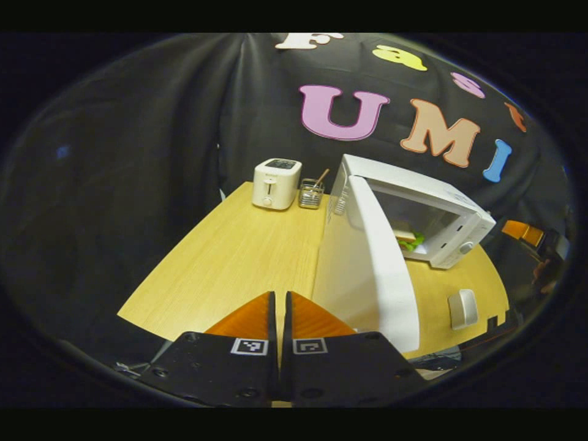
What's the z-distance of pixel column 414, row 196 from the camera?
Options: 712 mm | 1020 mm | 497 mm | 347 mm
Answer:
347 mm
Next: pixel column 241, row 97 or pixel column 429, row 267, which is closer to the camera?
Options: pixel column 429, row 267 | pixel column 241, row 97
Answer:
pixel column 429, row 267
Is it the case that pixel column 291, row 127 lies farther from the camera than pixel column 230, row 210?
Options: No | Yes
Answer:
Yes
